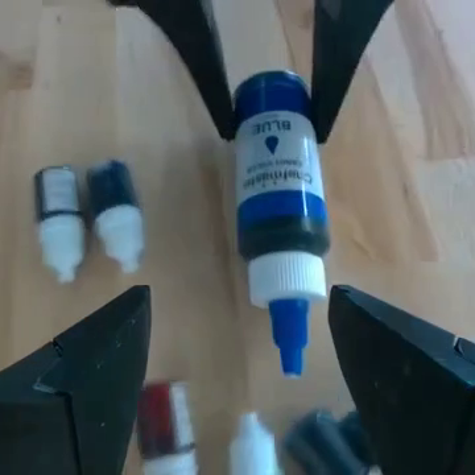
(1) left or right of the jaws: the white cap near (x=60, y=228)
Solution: left
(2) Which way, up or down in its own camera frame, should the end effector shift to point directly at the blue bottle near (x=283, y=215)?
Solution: up
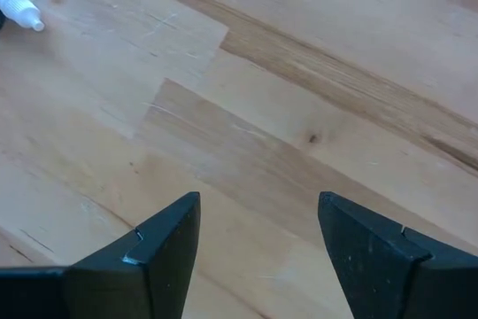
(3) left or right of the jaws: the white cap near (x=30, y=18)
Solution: left
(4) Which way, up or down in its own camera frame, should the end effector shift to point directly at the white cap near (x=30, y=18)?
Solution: up
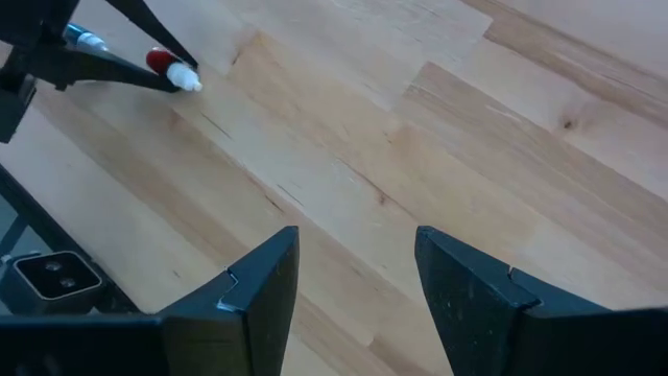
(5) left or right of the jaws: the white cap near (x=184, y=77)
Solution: left
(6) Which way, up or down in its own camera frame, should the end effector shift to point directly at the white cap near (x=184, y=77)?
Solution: up
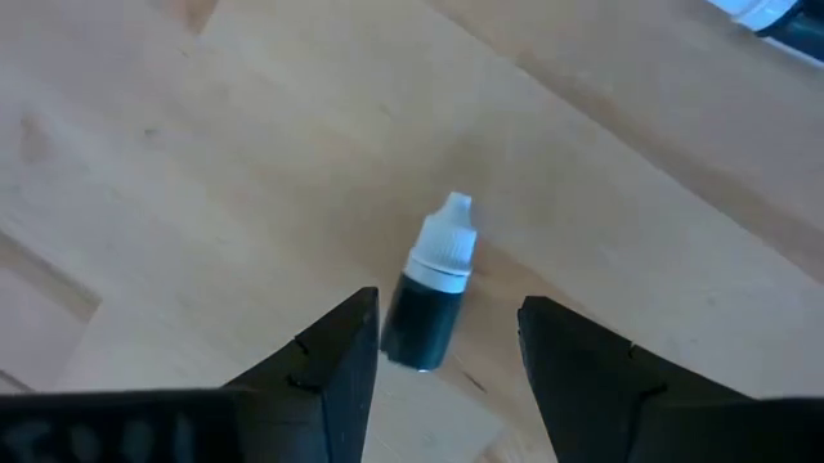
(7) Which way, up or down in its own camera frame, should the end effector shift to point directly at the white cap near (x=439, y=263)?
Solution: up
